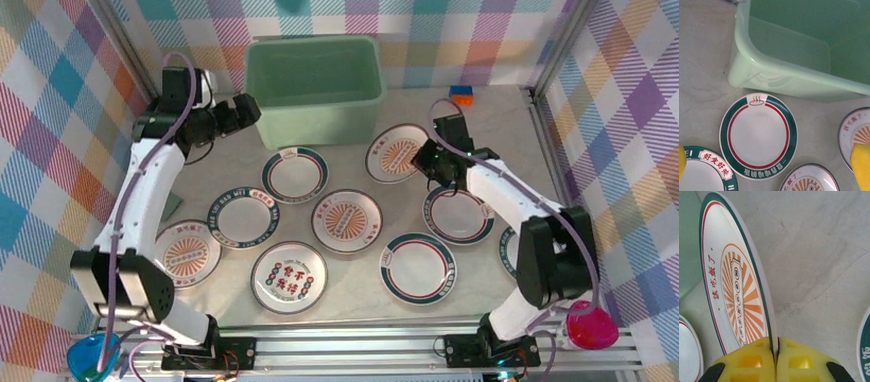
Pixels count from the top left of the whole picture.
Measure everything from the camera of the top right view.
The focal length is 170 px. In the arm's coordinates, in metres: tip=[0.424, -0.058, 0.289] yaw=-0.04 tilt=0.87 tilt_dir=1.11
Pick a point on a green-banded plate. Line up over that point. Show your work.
Green-banded plate: pixel (758, 136)
Where the gripper would land: (708, 147)
Gap right in the image ≈ 0.104 m
Gap up in the image ≈ 0.023 m
Image right, in the arm's axes = (cos(yaw), sin(yaw)) = (cos(-0.04), sin(-0.04)) = (0.999, -0.040)
Image up, in the arm's axes = (-sin(yaw), cos(yaw)) = (0.040, 0.999)
Move = gap right × image right + gap up × image up = 0.104 × (0.999, -0.040) + 0.023 × (0.040, 0.999) = (0.105, 0.019) m
New position = tip + move = (0.424, -0.058) + (0.105, 0.019) = (0.529, -0.039) m
Length of the move = √(0.105² + 0.019²) = 0.107 m
Already lined up (within 0.02 m)? 0.107 ≥ 0.02, so no
